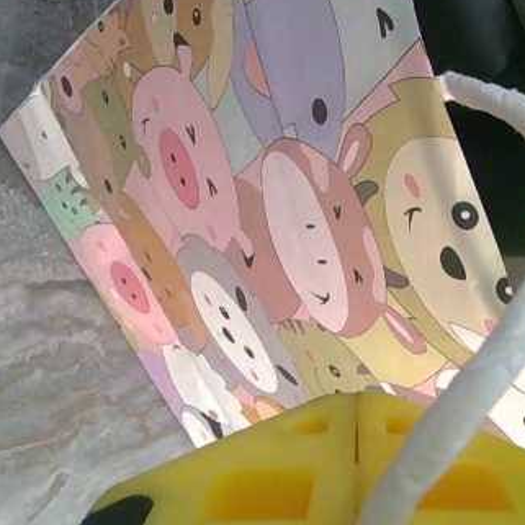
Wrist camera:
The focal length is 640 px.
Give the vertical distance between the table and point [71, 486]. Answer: 0 millimetres.
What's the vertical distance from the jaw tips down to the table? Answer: 266 millimetres.
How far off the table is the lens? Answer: 343 millimetres.
